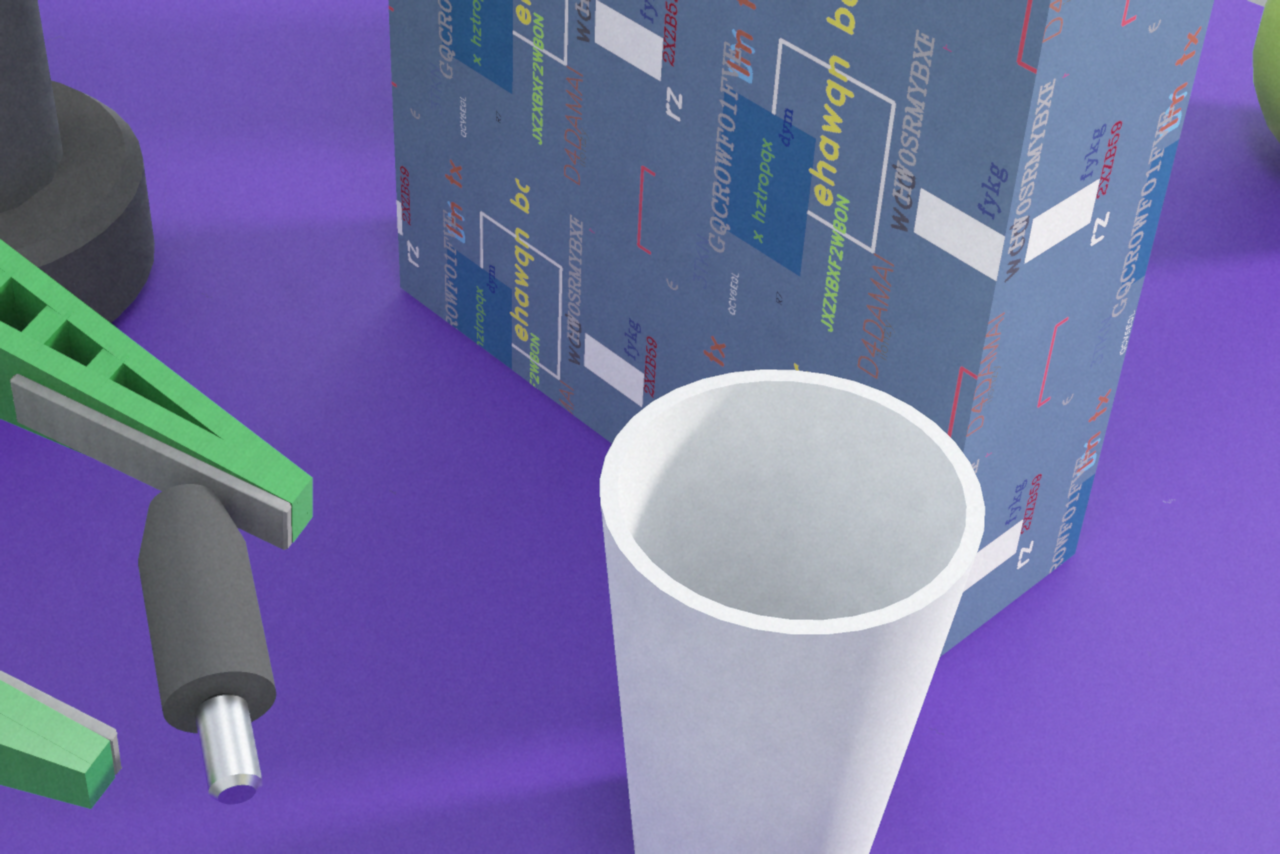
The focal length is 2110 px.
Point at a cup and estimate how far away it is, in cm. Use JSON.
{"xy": [788, 544], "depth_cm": 40.1}
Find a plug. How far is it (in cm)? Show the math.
Location: (206, 634)
Endpoints: (153, 655), (263, 633)
Apparent size = sqrt((263 - 153)^2 + (655 - 633)^2) = 112 px
True size: about 1.1 cm
Depth = focal length * true size / apparent size = 2110 * 1.1 / 112 = 20.7 cm
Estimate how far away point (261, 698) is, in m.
0.222
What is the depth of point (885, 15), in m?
0.379
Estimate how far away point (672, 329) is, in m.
0.471
